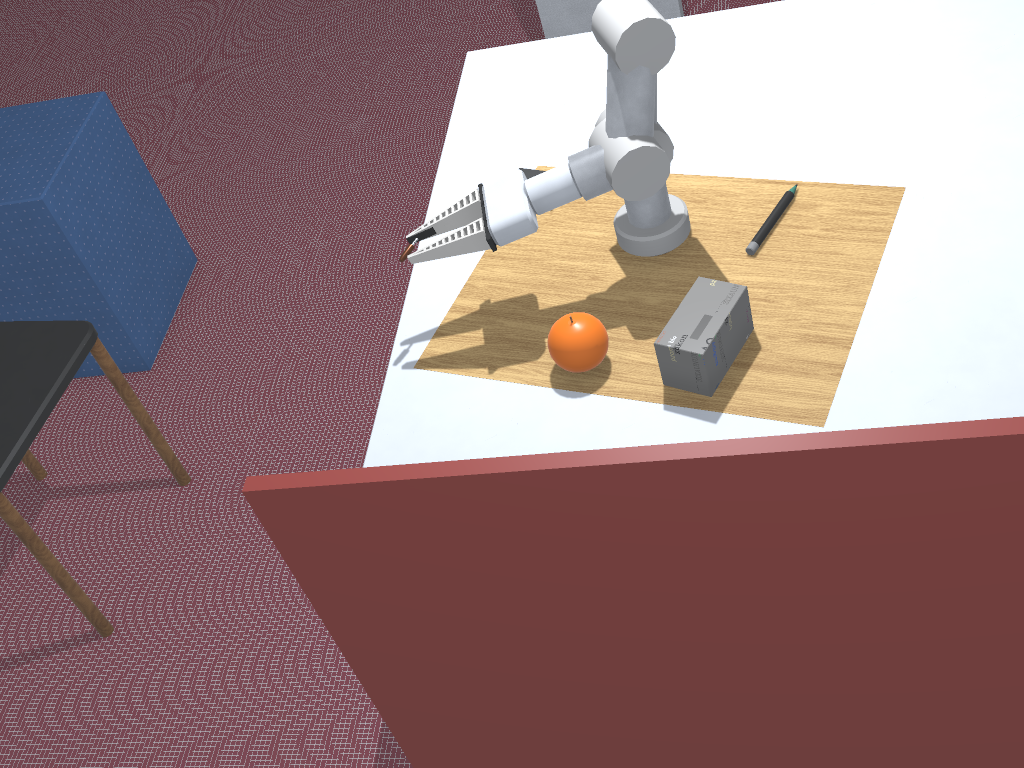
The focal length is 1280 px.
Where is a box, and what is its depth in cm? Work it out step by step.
Location: (704, 336)
Opposite edges: (672, 386), (735, 284)
Apparent span = √((735 - 672)² + (386 - 284)²) = 120 px
Physical span ≈ 14.5 cm
Depth = focal length · physical span / apparent span = 1280 · 14.5 / 120 = 154.7 cm
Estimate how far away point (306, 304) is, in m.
3.090
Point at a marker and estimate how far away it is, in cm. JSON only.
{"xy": [771, 221], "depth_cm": 170.8}
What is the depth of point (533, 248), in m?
1.814
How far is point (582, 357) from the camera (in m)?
1.572
